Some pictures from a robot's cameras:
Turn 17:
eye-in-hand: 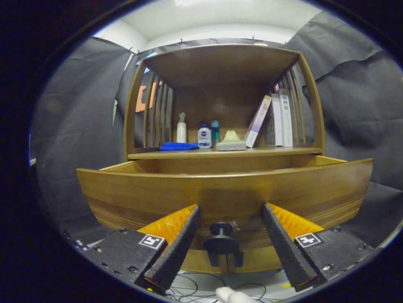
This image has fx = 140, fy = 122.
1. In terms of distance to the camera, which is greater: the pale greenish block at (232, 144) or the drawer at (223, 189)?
the pale greenish block
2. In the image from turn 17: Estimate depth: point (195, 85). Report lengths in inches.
24.4 inches
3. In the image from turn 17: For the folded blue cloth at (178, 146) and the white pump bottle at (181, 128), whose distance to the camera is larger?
the white pump bottle
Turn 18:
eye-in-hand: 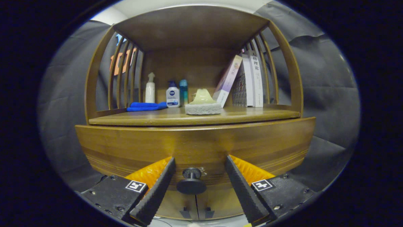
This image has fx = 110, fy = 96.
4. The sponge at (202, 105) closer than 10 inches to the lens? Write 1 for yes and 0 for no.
1
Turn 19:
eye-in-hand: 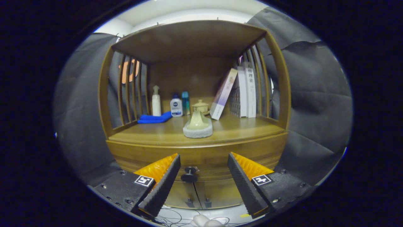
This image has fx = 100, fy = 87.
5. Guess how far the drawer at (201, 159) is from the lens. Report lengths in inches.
8.2 inches
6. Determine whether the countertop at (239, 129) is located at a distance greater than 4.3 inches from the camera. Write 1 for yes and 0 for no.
1
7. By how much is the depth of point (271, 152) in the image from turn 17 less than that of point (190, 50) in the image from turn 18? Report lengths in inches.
8.4 inches
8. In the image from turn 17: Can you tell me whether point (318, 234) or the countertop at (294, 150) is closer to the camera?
point (318, 234)
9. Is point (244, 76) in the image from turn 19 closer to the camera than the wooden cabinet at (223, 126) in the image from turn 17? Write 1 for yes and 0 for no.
1
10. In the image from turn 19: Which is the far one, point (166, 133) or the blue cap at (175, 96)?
the blue cap at (175, 96)
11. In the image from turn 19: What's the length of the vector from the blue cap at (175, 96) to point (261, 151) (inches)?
18.2 inches
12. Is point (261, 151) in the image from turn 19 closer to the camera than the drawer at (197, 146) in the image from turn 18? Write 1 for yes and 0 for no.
0
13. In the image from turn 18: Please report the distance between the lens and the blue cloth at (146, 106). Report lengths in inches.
14.6 inches
